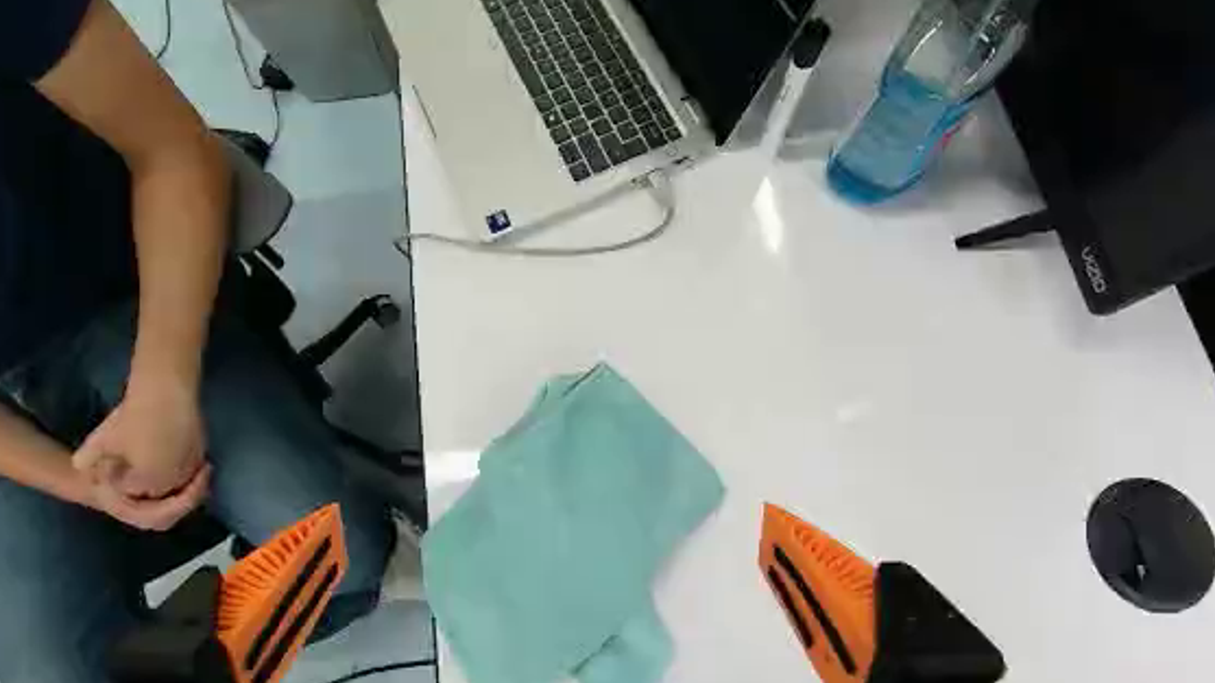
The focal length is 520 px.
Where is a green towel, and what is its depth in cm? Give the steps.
Location: (572, 540)
Endpoints: (471, 485), (663, 621)
Size in pixels = sqrt((663 - 471)^2 + (621 - 485)^2) = 235 px
Actual size ≈ 16.2 cm
Depth = focal length * actual size / size in pixels = 520 * 16.2 / 235 = 35.8 cm
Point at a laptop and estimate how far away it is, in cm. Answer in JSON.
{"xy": [537, 75], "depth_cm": 48.4}
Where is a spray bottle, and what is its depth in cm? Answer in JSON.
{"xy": [941, 66], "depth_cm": 32.1}
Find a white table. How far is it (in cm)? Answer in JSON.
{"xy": [851, 372], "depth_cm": 40.0}
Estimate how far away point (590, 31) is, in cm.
49.0
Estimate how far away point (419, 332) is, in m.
0.44
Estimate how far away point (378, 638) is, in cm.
112.2
